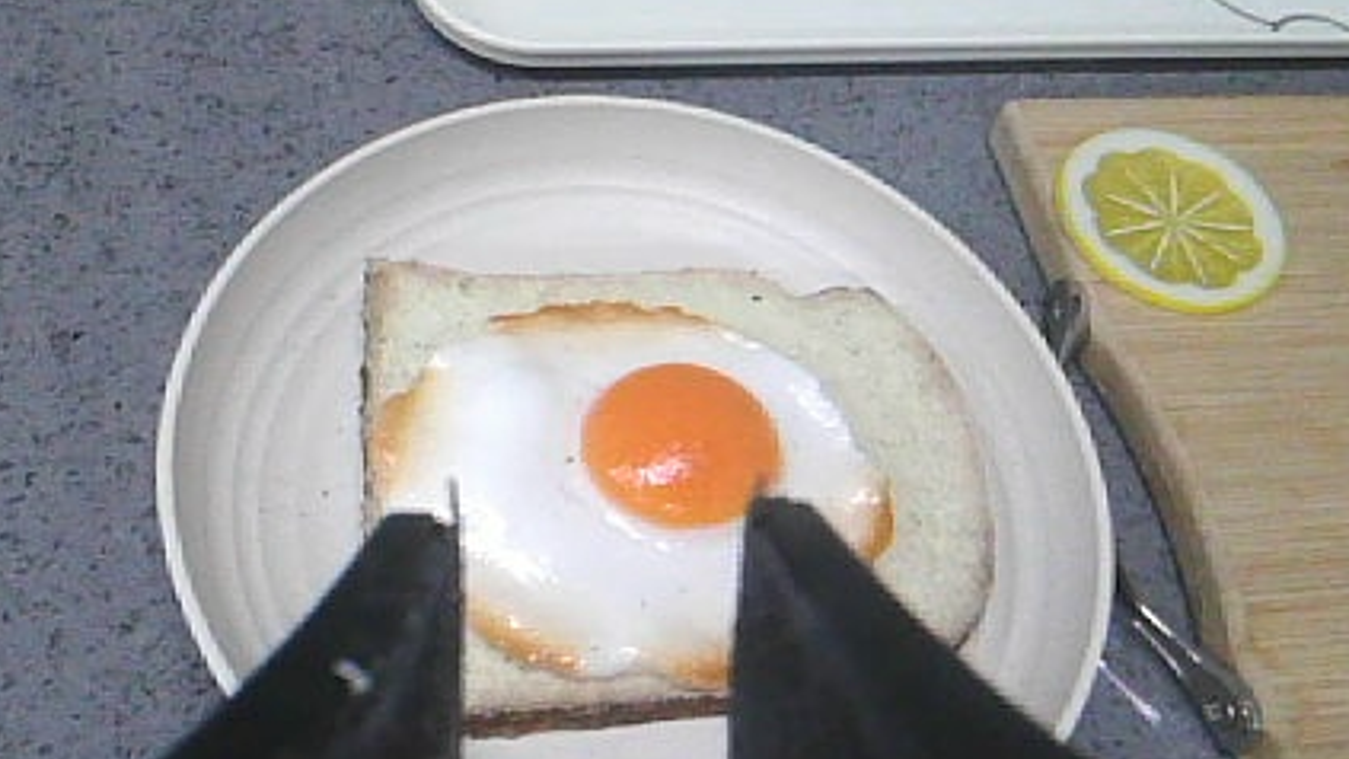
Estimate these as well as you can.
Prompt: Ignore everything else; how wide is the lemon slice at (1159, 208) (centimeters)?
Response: ~5.8 centimeters

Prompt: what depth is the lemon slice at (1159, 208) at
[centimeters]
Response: ~40.3 centimeters

